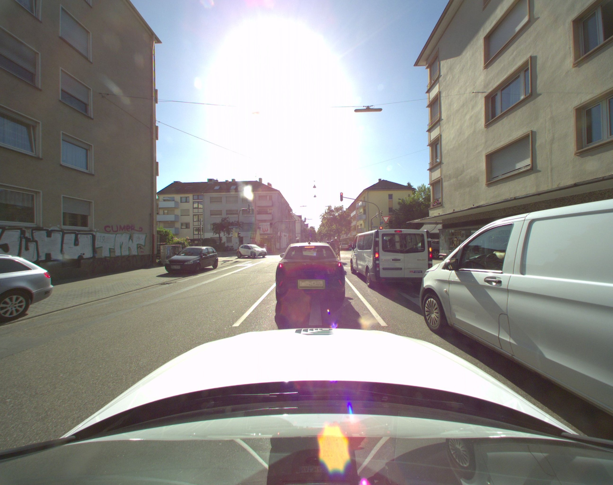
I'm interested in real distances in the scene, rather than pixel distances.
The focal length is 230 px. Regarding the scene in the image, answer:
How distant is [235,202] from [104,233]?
37.8m

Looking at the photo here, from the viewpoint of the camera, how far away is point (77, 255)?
34.5 ft

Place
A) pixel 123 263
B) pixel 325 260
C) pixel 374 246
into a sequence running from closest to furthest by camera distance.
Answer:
pixel 325 260
pixel 374 246
pixel 123 263

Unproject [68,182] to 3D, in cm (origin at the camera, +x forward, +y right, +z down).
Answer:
(1020, -1077, -258)

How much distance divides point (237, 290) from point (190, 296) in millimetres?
1393

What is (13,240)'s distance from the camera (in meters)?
8.30

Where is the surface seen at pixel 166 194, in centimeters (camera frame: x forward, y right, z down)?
(4880, -3075, -979)

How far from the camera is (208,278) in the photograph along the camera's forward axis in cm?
1067

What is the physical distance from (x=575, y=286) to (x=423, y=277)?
2.49m

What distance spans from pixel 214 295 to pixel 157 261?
12.6m

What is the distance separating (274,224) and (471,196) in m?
39.2

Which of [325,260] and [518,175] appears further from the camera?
[518,175]

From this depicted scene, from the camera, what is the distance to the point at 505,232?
2.52m

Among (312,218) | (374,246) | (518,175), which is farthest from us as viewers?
(312,218)

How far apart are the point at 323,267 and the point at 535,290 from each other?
384cm

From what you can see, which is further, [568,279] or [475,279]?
[475,279]

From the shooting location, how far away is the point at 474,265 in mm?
3127

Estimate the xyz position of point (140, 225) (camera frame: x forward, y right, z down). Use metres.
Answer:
(14.39, -10.69, -0.96)

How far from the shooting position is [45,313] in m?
5.49

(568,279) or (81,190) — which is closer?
(568,279)

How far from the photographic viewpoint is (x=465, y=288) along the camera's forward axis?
3.12m

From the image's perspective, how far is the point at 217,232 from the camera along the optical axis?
38865mm

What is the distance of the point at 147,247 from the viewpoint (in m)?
15.0
